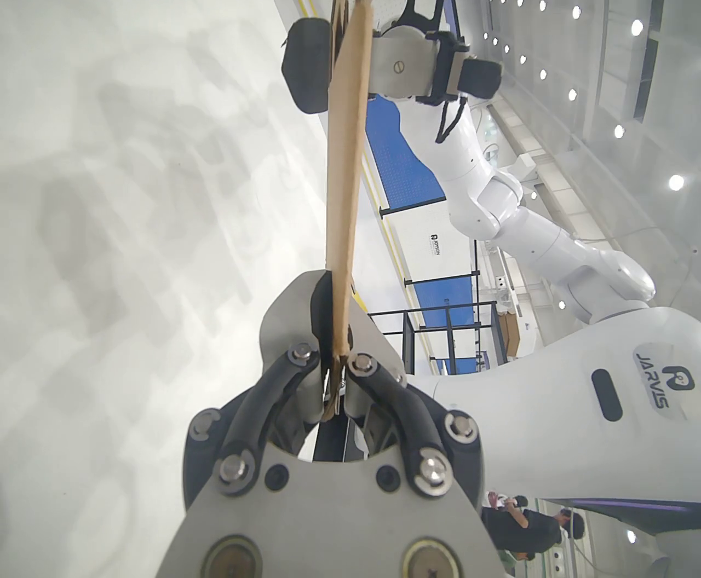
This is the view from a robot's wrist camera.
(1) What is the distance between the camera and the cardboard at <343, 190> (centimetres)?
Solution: Close to 9.1 centimetres.
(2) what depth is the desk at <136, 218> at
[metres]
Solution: The camera is 0.195 metres from the desk at <136, 218>.
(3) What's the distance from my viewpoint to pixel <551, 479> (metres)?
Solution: Pixel <551, 479> sits about 0.340 metres away.
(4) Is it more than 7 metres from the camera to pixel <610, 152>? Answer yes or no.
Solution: No.
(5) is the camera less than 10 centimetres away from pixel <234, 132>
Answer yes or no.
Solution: No.
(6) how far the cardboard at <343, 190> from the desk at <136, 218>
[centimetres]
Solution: About 18.8 centimetres apart.
